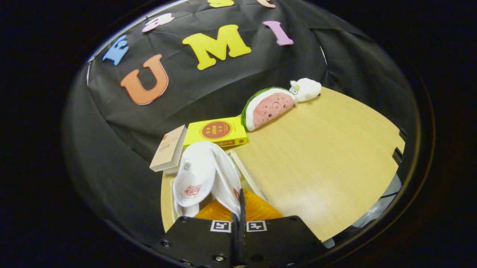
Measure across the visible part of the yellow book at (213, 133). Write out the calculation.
True size ≈ 25.8 cm
Edges: (185, 137), (245, 130)
Apparent size = √((245 − 185)² + (137 − 130)²) = 60 px
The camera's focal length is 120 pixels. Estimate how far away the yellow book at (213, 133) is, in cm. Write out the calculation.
Distance from the camera = focal length × true size / apparent size = 120 × 25.8 / 60 = 51.6 cm
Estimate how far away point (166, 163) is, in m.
0.407
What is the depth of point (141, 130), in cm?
58.9
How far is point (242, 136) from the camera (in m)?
0.479
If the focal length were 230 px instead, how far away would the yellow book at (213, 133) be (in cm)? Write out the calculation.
Distance from the camera = focal length × true size / apparent size = 230 × 25.8 / 60 = 98.9 cm
